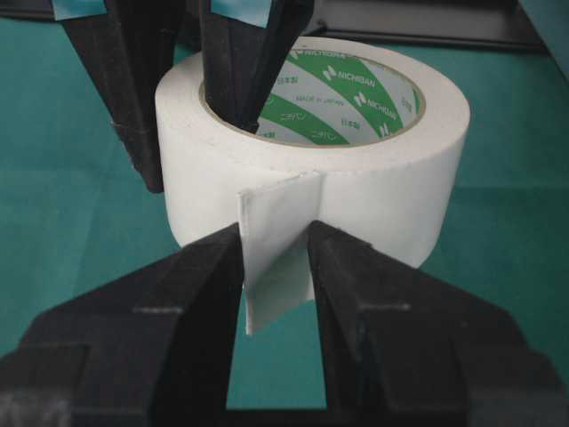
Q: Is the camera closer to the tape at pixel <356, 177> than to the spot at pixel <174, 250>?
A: yep
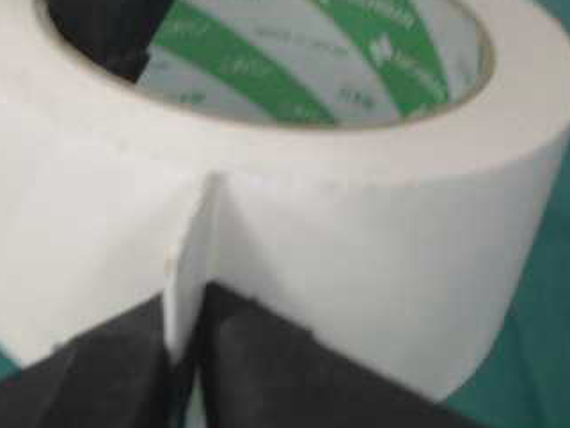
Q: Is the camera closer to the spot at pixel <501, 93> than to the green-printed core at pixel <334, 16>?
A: yep
